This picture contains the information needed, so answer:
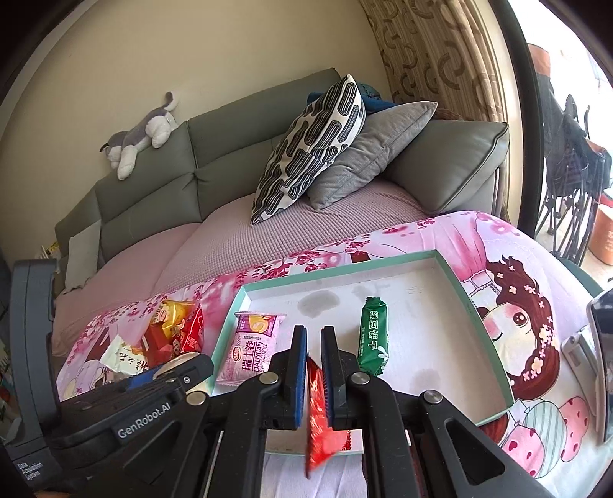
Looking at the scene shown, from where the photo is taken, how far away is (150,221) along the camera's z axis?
946mm

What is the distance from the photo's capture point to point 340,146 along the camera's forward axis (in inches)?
18.79

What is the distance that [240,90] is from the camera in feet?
3.13

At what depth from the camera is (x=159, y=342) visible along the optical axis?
25.9cm

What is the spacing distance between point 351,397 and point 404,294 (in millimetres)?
236

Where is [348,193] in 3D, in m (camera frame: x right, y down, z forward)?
(0.092, -0.188, 0.547)

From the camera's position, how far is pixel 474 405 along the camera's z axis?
149mm

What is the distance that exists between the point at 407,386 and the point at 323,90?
1152mm

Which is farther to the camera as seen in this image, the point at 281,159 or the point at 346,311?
the point at 281,159

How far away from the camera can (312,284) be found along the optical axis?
33.8 cm

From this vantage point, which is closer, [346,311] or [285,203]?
[346,311]

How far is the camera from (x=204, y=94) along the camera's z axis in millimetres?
939

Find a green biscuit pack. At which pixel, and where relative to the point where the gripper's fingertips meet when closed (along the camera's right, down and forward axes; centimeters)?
[372,337], offset (5.4, 2.3, 7.1)

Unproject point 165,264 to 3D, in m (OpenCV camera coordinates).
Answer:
(-0.479, -0.022, 0.672)

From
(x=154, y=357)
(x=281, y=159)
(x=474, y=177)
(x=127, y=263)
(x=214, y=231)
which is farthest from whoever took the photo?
(x=127, y=263)

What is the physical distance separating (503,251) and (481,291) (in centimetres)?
10.7

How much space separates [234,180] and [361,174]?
2.033ft

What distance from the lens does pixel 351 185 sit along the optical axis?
1.735ft

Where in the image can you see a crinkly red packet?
[320, 433]
